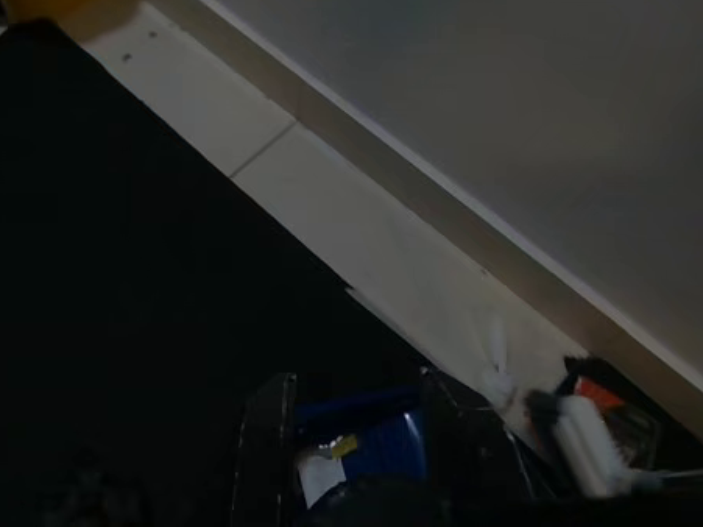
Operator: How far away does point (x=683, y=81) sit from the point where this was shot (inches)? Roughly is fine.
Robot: About 22 in
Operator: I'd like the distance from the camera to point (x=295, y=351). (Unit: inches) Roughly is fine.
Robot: About 31 in
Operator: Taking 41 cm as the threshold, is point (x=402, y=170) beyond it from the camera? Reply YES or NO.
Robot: YES
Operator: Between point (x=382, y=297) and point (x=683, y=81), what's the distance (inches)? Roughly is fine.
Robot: About 17 in
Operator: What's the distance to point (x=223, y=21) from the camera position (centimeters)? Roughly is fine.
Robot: About 92 cm
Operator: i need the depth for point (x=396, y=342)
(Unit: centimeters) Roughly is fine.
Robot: About 82 cm
